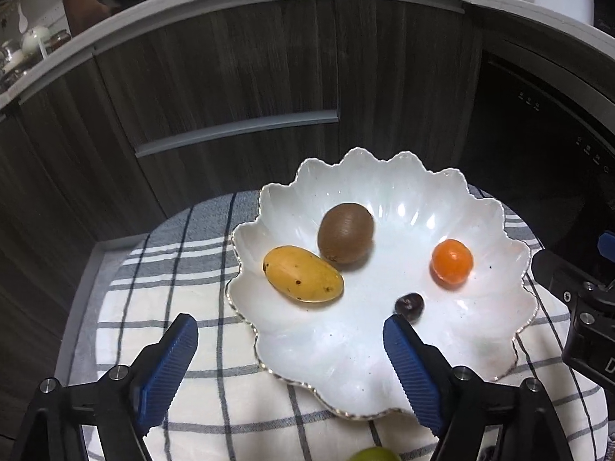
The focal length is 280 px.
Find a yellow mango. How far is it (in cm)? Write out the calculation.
Pixel: (303, 273)
Edge pixels: (264, 256), (341, 296)
Span in pixels = √((341 - 264)² + (296 - 256)²) = 87 px
True span ≈ 8.0 cm
Distance = focal length · true span / span in pixels = 280 · 8.0 / 87 = 25.7 cm
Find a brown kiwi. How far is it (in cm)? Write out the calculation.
Pixel: (345, 233)
Edge pixels: (318, 233), (373, 238)
Span in pixels = √((373 - 318)² + (238 - 233)²) = 55 px
True span ≈ 5.5 cm
Distance = focal length · true span / span in pixels = 280 · 5.5 / 55 = 28.0 cm
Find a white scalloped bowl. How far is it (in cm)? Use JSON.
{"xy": [384, 406], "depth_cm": 15.6}
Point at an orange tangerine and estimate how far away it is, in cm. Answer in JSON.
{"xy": [452, 261], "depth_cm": 23.2}
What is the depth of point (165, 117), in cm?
62.6
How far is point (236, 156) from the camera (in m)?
0.741
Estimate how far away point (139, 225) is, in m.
0.911
